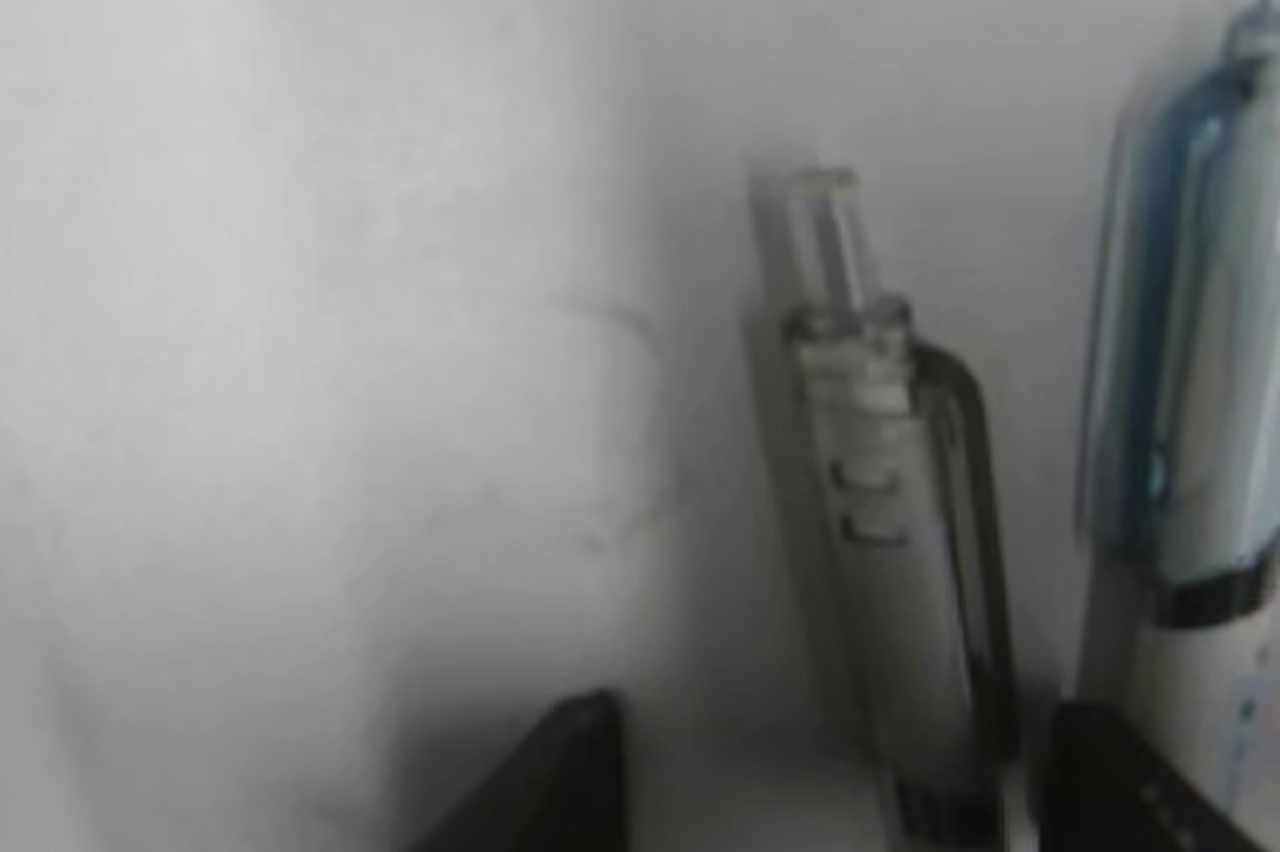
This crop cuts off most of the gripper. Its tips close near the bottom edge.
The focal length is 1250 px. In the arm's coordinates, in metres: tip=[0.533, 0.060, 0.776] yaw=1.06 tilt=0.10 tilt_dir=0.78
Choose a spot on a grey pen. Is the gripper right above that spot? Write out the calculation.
Grey pen: pixel (916, 585)
Going straight down, the gripper lands at: (820, 785)
Error right in the picture ≈ 0.008 m
Error up in the picture ≈ 0.027 m
Picture right, in the arm's axes = (cos(yaw), sin(yaw)) = (cos(1.06), sin(1.06)) = (0.489, 0.872)
Picture up, in the arm's axes = (-sin(yaw), cos(yaw)) = (-0.872, 0.489)
Move = error right · picture right + error up · picture up = 0.008 · (0.489, 0.872) + 0.027 · (-0.872, 0.489) = (-0.020, 0.020) m
Target = tip + move = (0.533, 0.060) + (-0.020, 0.020) = (0.513, 0.080) m
Length of the move = √((-0.020)² + 0.020²) = 0.028 m
Lined up (within 0.02 m)? 0.028 ≥ 0.02, so no
